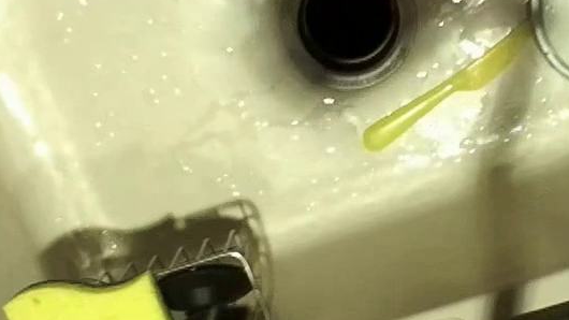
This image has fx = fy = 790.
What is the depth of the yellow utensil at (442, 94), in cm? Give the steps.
Physical span ~ 15.4 cm
Edges: (366, 147), (518, 43)
Span in pixels = sqrt((518 - 366)**2 + (147 - 43)**2) = 184 px
Depth = focal length * physical span / span in pixels = 790 * 15.4 / 184 = 66.1 cm
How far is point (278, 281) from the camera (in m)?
0.674
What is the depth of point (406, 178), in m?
0.704
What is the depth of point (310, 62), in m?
0.677
